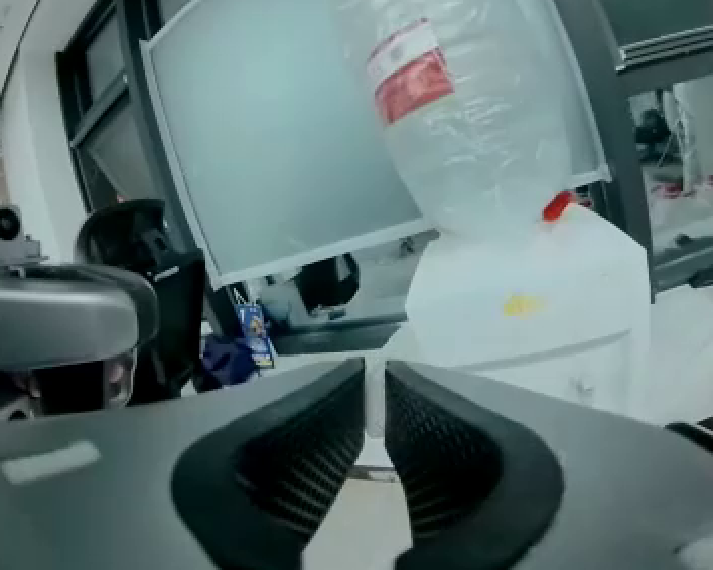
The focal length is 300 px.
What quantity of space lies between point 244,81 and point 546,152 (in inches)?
43.62

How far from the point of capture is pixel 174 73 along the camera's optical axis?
105.3 centimetres

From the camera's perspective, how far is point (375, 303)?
1446mm

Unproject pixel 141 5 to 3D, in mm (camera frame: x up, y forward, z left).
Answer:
(1348, 964, 1156)

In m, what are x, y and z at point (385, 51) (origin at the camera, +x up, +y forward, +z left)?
(0.279, 0.296, -0.033)

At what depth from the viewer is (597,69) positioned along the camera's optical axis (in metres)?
0.52

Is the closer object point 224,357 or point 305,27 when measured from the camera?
point 305,27

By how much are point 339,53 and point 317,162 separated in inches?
14.82

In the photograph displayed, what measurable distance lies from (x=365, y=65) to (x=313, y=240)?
83.4 cm

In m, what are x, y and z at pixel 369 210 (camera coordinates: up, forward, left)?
(0.250, 1.004, -0.043)

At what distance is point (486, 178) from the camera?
0.32 meters

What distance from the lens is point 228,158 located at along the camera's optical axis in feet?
3.67

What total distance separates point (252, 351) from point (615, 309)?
1.29 metres

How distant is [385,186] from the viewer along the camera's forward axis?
0.94m

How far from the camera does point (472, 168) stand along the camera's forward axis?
316mm

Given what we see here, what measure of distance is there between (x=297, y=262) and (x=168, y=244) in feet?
1.75

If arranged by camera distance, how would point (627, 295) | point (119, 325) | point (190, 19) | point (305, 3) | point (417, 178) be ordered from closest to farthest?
1. point (119, 325)
2. point (627, 295)
3. point (417, 178)
4. point (305, 3)
5. point (190, 19)

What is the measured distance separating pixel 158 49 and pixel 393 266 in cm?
155.2

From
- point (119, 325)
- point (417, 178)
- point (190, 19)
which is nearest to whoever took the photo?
point (119, 325)

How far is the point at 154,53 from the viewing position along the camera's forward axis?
3.456ft

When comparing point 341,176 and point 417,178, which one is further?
point 341,176

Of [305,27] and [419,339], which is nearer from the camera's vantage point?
[419,339]

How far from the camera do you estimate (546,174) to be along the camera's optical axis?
30.3 cm
